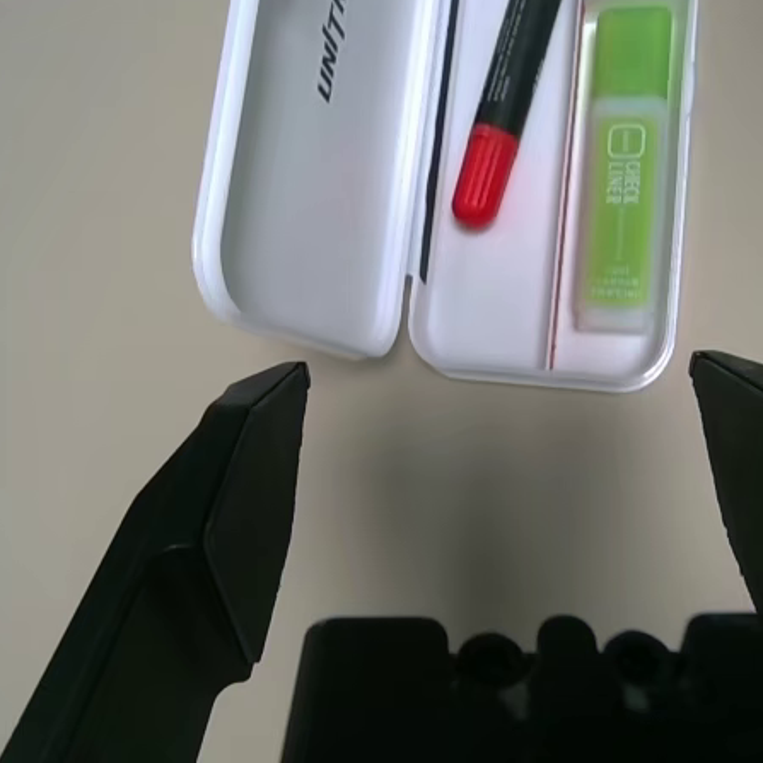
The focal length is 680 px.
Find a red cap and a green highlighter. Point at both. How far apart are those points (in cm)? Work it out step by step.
Red cap: at (492, 147), depth ≈ 22.8 cm
Green highlighter: at (625, 192), depth ≈ 21.8 cm
Difference across the image ≈ 4.6 cm
Depth difference = 22.8 - 21.8 = 1.0 cm
Total distance = sqrt(difference across the image^2 + depth difference^2) = sqrt(4.6^2 + 1.0^2) = 4.7 cm
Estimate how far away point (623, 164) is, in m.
0.220
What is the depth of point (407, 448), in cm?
23.0
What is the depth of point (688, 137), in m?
0.228
